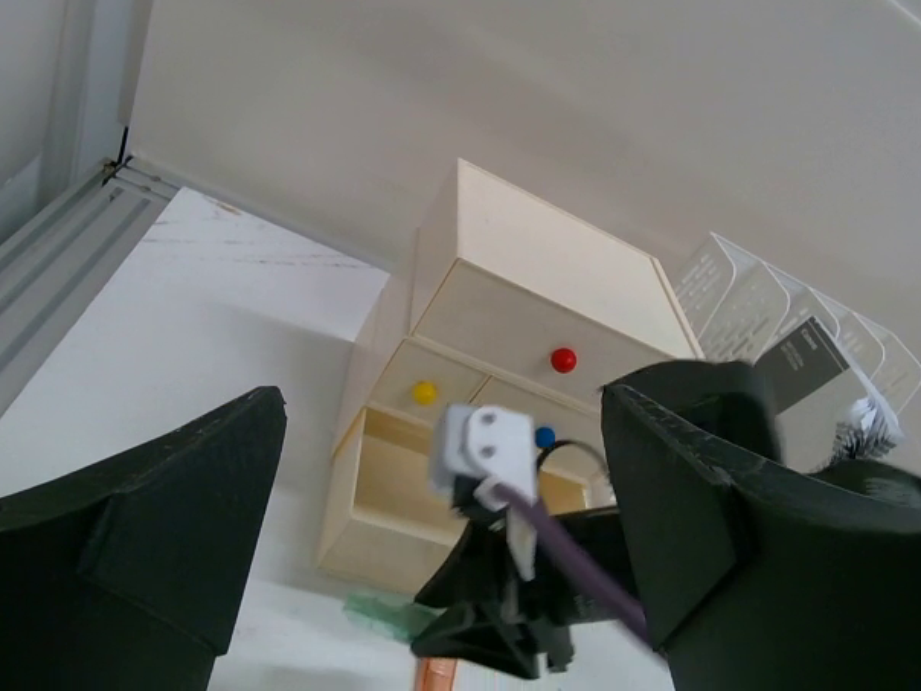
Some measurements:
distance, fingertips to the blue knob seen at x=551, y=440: 37 cm.
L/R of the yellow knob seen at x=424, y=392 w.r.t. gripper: Left.
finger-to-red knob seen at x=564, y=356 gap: 31 cm.
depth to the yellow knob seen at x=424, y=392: 47 cm.
